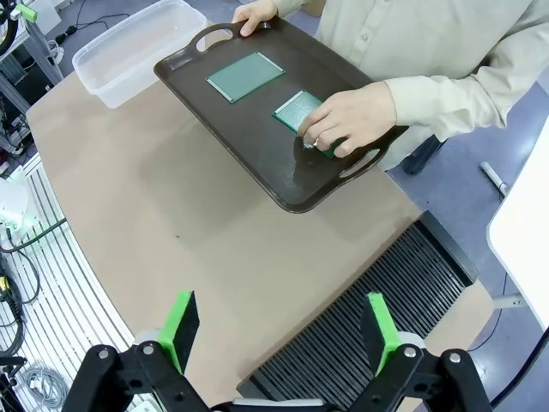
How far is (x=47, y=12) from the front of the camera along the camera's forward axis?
1723 mm

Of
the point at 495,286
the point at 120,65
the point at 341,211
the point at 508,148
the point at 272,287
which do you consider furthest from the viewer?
the point at 508,148

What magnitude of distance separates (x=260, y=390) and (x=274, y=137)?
42.0cm

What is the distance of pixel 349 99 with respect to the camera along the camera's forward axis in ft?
1.295

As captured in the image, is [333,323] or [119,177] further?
[119,177]

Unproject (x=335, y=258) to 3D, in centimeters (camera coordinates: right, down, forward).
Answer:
(11.6, 8.5, 56.7)

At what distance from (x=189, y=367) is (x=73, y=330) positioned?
37.5 centimetres

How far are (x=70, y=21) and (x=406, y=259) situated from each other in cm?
306.2

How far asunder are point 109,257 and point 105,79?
482mm

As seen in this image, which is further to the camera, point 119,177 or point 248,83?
point 119,177

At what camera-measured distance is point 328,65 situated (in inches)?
21.05

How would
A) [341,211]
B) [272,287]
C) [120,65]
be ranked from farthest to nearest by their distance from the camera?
[120,65], [341,211], [272,287]

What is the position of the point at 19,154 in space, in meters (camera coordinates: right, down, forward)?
(-1.729, -0.404, 1.545)

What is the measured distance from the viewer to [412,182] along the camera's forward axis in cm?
155.5

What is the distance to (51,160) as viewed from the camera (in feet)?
1.992

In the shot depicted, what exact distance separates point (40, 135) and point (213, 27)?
53.2 cm

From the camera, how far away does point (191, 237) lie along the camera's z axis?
0.571m

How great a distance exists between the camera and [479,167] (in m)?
1.615

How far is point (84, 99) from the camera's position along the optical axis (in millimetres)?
660

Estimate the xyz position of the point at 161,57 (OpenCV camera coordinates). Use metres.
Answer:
(-0.251, -0.349, 0.594)

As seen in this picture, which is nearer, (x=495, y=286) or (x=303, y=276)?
(x=303, y=276)

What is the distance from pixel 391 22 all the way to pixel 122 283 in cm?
68.2

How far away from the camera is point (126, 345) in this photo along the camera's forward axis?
0.625 metres
